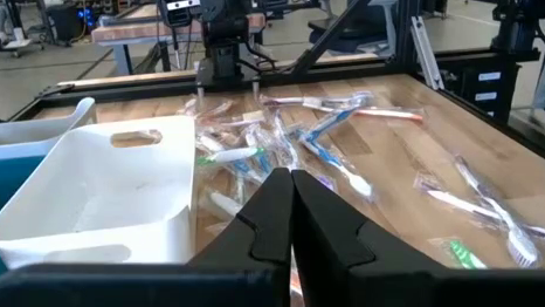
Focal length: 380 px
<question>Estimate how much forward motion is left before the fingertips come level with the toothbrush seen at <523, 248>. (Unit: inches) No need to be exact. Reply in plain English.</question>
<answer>Measured along the approach axis, the fingertips are short of the toothbrush seen at <523, 248> by 6 in.</answer>
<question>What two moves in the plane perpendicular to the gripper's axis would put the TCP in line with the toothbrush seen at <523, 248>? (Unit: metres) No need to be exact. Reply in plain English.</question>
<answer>To center the toothbrush seen at <523, 248> on the tool axis, the gripper moves 0.20 m to the right and 0.13 m down.</answer>
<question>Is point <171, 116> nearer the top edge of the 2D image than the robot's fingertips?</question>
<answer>Yes.</answer>
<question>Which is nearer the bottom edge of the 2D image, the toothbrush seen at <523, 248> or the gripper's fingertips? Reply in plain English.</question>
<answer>The toothbrush seen at <523, 248> is closer to the bottom edge than the gripper's fingertips.</answer>
